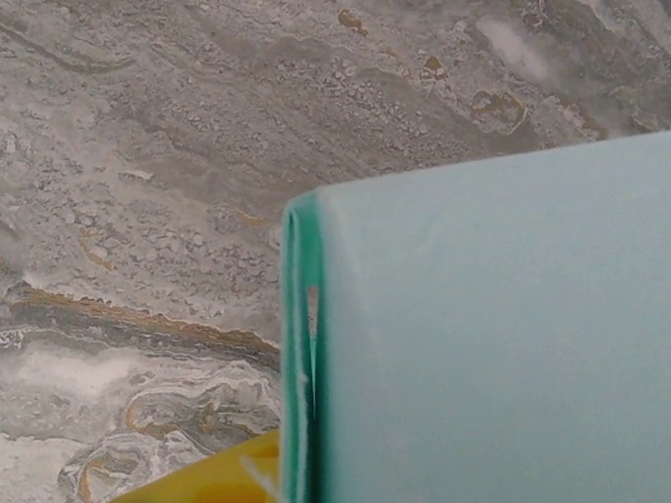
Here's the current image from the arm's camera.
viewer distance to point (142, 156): 0.17 metres.
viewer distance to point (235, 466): 0.07 metres.
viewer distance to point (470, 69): 0.19 metres.
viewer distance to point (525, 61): 0.20 metres.
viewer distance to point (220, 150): 0.17 metres.
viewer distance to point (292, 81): 0.18 metres.
